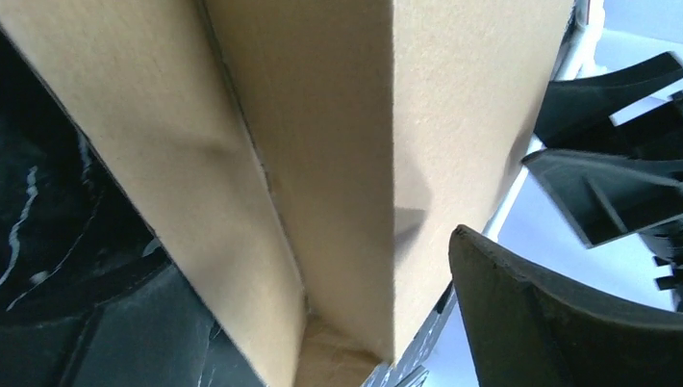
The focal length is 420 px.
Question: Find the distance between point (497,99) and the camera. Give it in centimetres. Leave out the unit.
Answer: 16.0

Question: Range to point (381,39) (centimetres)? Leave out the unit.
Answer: 7.8

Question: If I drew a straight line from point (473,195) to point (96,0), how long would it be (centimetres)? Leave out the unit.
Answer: 16.7

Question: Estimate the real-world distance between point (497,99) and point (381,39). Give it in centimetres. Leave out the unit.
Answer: 9.8

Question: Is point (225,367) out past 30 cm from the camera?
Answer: No.

